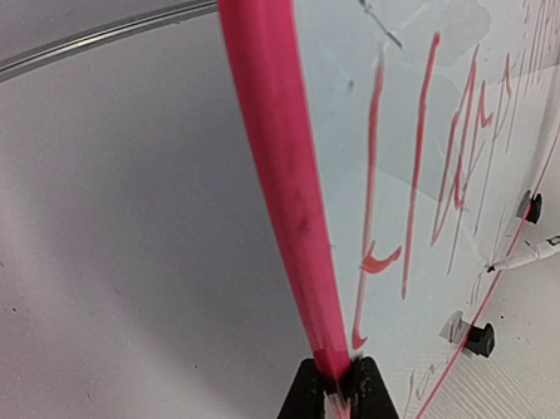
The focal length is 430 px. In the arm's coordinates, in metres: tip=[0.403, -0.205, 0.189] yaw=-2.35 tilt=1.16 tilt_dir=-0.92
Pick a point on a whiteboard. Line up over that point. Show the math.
Whiteboard: at (404, 72)
Going straight down, the gripper lands at: (343, 371)
Gap right in the image ≈ -0.010 m, after correcting for the viewing angle (in raw pixels, the point is right of the landing spot)
Gap up in the image ≈ 0.032 m
Image right, in the arm's axes = (cos(yaw), sin(yaw)) = (cos(-2.35), sin(-2.35)) = (-0.703, -0.711)
Image up, in the arm's axes = (-sin(yaw), cos(yaw)) = (0.711, -0.703)
Move = gap right * image right + gap up * image up = -0.010 * (-0.703, -0.711) + 0.032 * (0.711, -0.703) = (0.030, -0.015) m
New position = tip + move = (0.403, -0.205) + (0.030, -0.015) = (0.433, -0.220) m
Distance to move = sqrt(0.030^2 + (-0.015)^2) = 0.034 m
Lined up to begin with (within 0.02 m)? 0.034 >= 0.02, so no
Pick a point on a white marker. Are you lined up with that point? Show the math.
White marker: at (538, 251)
Going straight down, the gripper lands at: (343, 371)
Gap right in the image ≈ 0.147 m
Gap up in the image ≈ 0.087 m
Image right, in the arm's axes = (cos(yaw), sin(yaw)) = (cos(-2.35), sin(-2.35)) = (-0.703, -0.711)
Image up, in the arm's axes = (-sin(yaw), cos(yaw)) = (0.711, -0.703)
Move = gap right * image right + gap up * image up = 0.147 * (-0.703, -0.711) + 0.087 * (0.711, -0.703) = (-0.041, -0.166) m
New position = tip + move = (0.403, -0.205) + (-0.041, -0.166) = (0.362, -0.371) m
Distance to move = sqrt((-0.041)^2 + (-0.166)^2) = 0.171 m
Lined up (within 0.02 m)? 0.171 >= 0.02, so no
